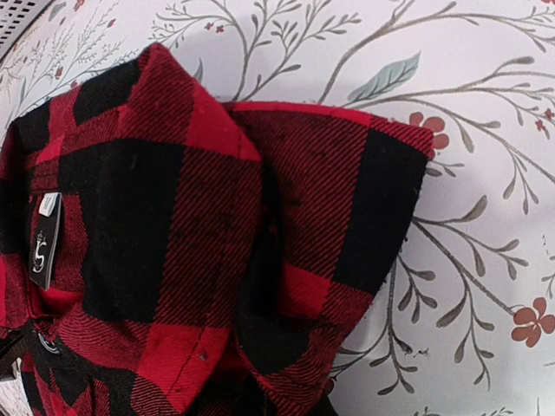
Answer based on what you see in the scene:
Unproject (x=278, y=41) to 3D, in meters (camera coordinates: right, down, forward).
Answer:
(0.000, -0.061, 0.098)

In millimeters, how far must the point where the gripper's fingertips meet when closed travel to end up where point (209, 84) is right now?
105

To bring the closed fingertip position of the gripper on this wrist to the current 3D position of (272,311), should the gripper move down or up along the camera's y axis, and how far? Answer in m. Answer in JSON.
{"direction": "up", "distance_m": 0.027}

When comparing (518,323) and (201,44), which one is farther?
(201,44)

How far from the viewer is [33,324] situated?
8.8 centimetres

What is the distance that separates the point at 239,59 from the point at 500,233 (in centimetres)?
11.0

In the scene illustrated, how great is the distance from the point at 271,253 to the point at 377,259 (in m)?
0.025

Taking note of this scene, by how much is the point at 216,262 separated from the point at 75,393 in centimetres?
10.3

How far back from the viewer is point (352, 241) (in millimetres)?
64

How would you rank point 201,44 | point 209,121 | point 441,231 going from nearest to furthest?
point 209,121, point 441,231, point 201,44

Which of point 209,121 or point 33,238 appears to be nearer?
point 209,121

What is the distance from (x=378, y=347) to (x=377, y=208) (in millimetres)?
54

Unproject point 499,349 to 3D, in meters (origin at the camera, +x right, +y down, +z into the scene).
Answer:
(0.076, 0.049, 0.073)

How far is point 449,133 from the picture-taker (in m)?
0.080

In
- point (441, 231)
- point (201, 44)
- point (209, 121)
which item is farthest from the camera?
point (201, 44)

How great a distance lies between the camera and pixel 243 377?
0.236 feet

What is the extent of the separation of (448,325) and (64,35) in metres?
0.280

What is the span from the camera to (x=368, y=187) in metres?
0.063

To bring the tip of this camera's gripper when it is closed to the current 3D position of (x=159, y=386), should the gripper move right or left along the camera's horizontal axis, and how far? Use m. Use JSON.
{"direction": "left", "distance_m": 0.032}

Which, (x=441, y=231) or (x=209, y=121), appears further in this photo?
(x=441, y=231)

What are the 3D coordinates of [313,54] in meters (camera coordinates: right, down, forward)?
(0.012, -0.053, 0.094)

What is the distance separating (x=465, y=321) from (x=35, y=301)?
6.41 inches

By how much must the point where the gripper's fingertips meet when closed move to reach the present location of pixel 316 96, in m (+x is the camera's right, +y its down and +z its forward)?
(0.011, -0.089, 0.001)

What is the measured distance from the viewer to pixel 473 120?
0.252ft

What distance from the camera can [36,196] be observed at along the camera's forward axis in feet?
0.319

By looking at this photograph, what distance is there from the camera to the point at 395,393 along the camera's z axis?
8.6cm

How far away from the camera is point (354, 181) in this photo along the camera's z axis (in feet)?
0.206
